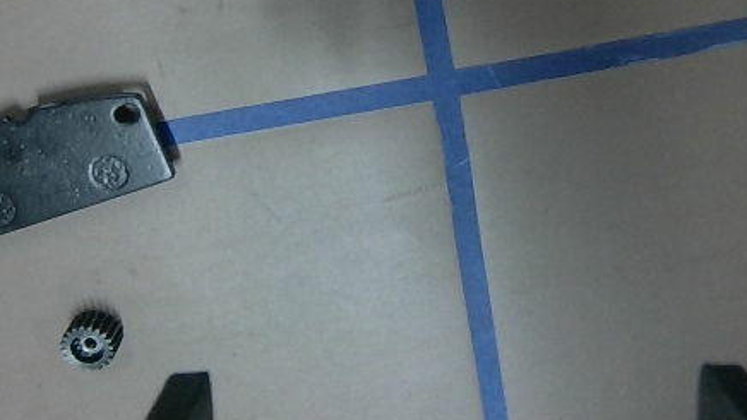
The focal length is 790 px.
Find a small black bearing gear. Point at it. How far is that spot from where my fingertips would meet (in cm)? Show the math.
Where the fingertips would meet: at (450, 386), depth ~ 16.0 cm
Small black bearing gear: at (93, 336), depth ~ 31.3 cm
Ahead = object depth - fingertip depth = 31.3 - 16.0 = 15.3 cm
Right of the fingertips ~ -12.8 cm
Down from the fingertips ~ 3.5 cm
Total distance = sqrt(ahead**2 + right**2 + down**2) = sqrt(15.3**2 + (-12.8)**2 + 3.5**2) = 20.3 cm
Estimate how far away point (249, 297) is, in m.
0.319
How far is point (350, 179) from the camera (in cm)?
30.4
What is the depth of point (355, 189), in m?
0.305
